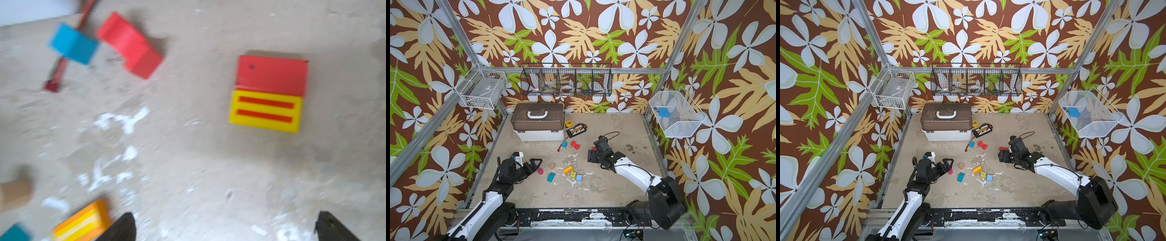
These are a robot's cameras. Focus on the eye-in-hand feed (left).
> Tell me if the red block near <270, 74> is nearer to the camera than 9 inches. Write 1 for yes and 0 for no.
1
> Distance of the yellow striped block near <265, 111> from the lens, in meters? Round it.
0.17
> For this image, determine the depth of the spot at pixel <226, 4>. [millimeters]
205
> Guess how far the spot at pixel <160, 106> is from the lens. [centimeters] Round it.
23
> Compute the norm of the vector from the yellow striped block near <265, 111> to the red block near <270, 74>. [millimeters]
30
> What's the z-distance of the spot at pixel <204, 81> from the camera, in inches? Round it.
8
